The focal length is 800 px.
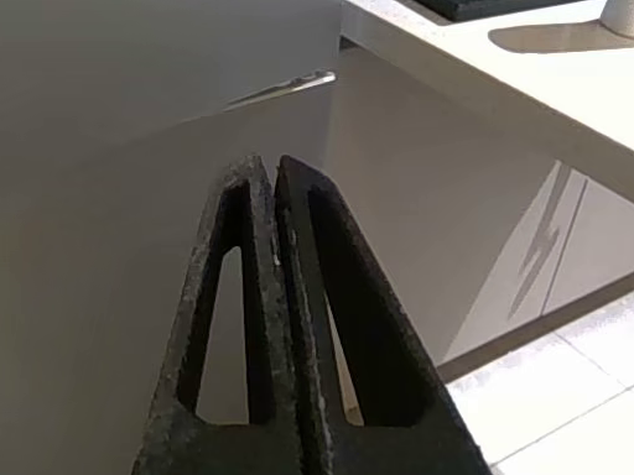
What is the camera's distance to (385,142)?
1035mm

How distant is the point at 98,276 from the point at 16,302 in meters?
0.083

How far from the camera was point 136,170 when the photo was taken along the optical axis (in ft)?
2.399

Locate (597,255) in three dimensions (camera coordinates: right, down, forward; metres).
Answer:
(0.503, 0.030, 1.555)

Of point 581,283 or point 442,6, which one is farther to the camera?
point 581,283

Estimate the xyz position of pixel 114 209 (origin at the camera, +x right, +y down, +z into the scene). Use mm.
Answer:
(-193, -27, 739)

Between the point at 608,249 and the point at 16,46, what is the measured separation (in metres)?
1.248

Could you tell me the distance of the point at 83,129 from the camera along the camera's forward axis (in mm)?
673

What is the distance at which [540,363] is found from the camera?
1.584 metres

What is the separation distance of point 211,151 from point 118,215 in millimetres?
110

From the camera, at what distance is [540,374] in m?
1.564

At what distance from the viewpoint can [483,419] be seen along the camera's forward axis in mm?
1470

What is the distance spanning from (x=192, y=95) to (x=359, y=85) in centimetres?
27.7

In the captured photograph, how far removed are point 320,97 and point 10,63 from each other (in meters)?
0.331

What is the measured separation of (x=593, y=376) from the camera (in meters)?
1.575

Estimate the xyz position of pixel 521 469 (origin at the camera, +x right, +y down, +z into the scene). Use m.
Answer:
(0.333, 0.385, 1.410)

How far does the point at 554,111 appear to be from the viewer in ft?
2.238

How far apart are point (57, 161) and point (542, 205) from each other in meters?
0.889

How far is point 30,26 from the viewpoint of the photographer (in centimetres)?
59.4

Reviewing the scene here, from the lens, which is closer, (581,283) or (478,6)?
(478,6)

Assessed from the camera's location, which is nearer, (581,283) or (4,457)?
(4,457)
